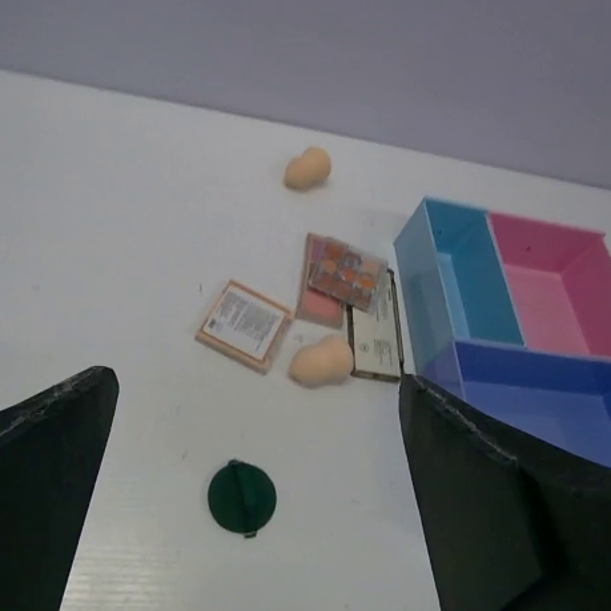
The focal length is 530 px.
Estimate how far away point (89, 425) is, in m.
0.13
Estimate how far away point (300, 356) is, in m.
0.46
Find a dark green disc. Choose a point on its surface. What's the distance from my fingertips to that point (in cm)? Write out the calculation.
Where the fingertips would meet: pixel (254, 382), depth ≈ 14.9 cm
Dark green disc: pixel (241, 493), depth ≈ 39.7 cm
Forward = object depth − fingertip depth = 39.7 − 14.9 = 24.8 cm
Right of the fingertips ≈ -2.0 cm
Down from the fingertips ≈ 11.2 cm
Total distance = √(forward² + right² + down²) = √(24.8² + (-2.0)² + 11.2²) = 27.3 cm
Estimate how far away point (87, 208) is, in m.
0.51
